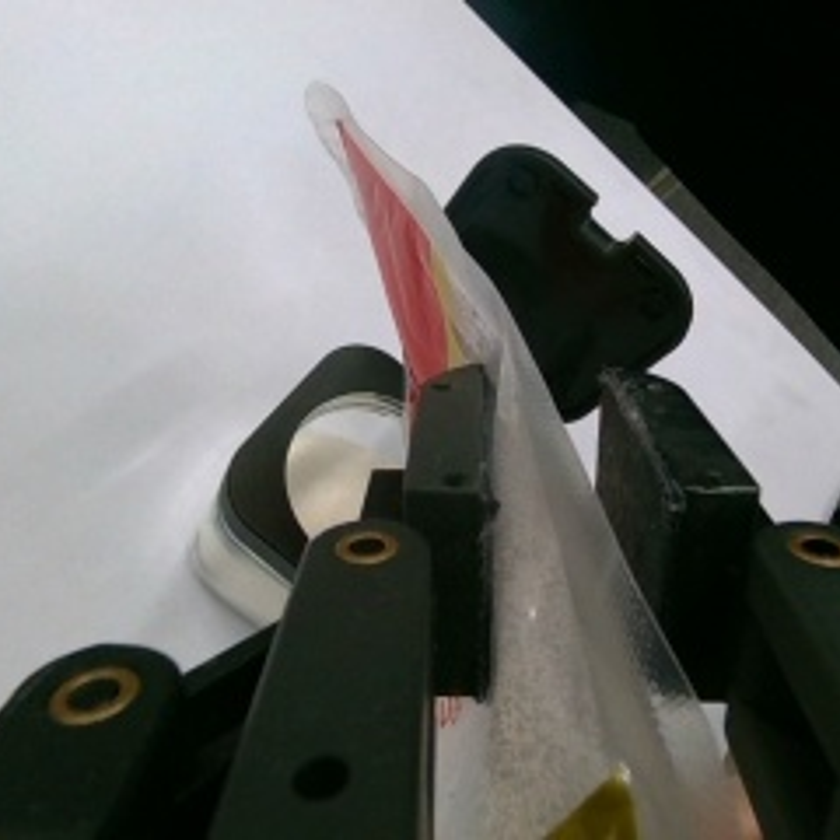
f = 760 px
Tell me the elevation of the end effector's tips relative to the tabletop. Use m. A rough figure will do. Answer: approximately 0.20 metres
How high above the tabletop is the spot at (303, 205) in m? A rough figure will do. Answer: approximately 0.00 metres
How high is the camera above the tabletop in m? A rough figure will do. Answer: approximately 0.28 metres
